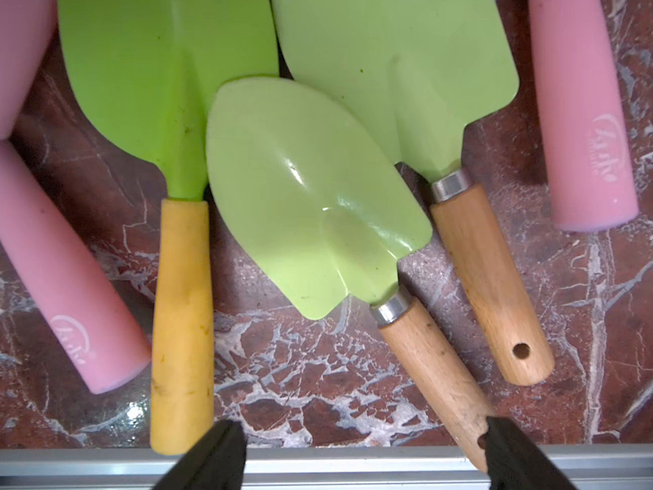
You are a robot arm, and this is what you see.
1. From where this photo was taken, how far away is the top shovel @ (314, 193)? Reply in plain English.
Its depth is about 14.6 cm.
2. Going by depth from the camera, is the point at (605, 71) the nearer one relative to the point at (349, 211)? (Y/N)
Y
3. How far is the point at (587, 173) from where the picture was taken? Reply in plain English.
Looks like 10.4 cm.
